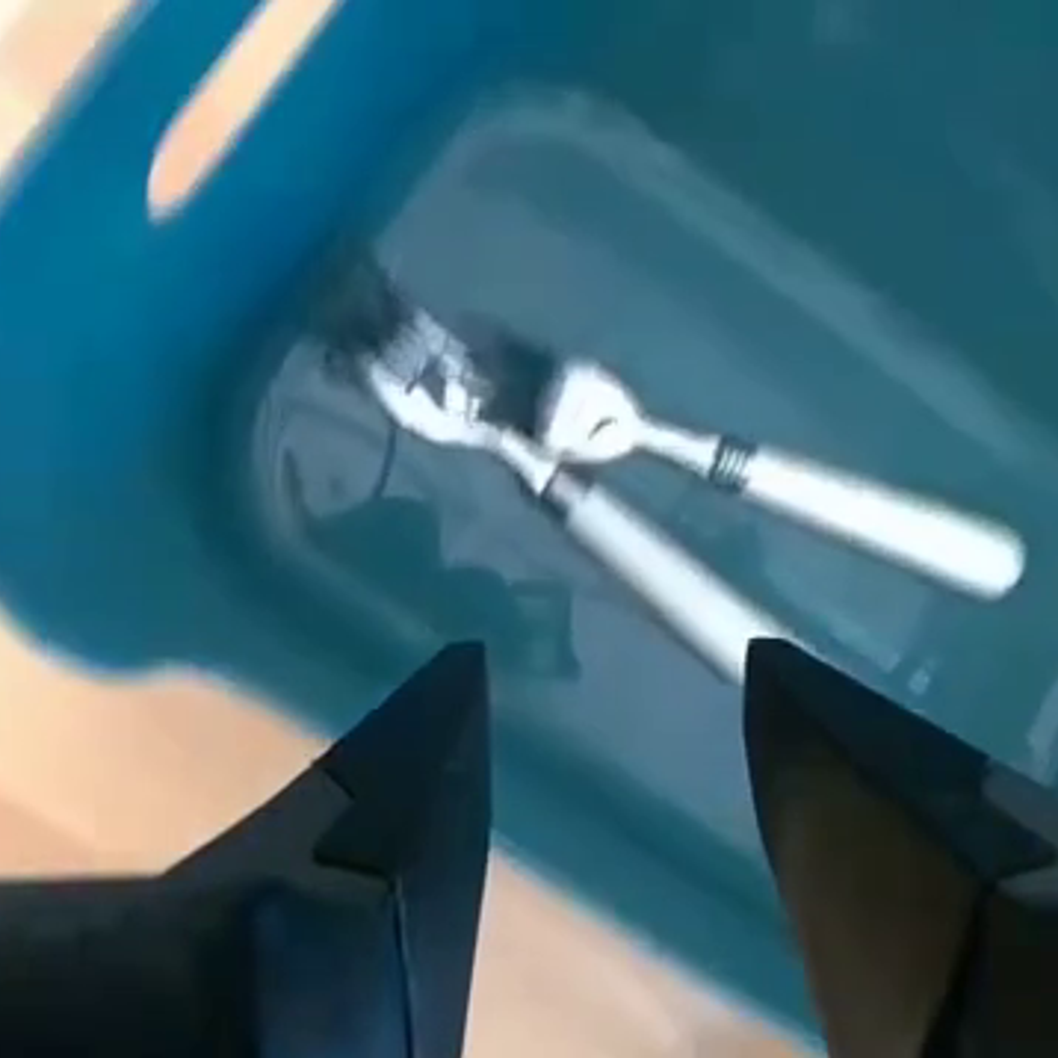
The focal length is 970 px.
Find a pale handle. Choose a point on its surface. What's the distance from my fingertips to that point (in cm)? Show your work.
Where the fingertips would meet: pixel (611, 698), depth ≈ 10.9 cm
Pale handle: pixel (950, 545), depth ≈ 26.4 cm
Forward = object depth - fingertip depth = 26.4 - 10.9 = 15.5 cm
Right of the fingertips ≈ 10.7 cm
Down from the fingertips ≈ -1.5 cm
Distance = sqrt(forward^2 + right^2 + down^2) = sqrt(15.5^2 + 10.7^2 + (-1.5)^2) = 18.9 cm
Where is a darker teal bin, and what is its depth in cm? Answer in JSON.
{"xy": [1015, 249], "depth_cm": 22.1}
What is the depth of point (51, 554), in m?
0.141
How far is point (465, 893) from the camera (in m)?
0.087
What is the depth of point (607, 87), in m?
0.250
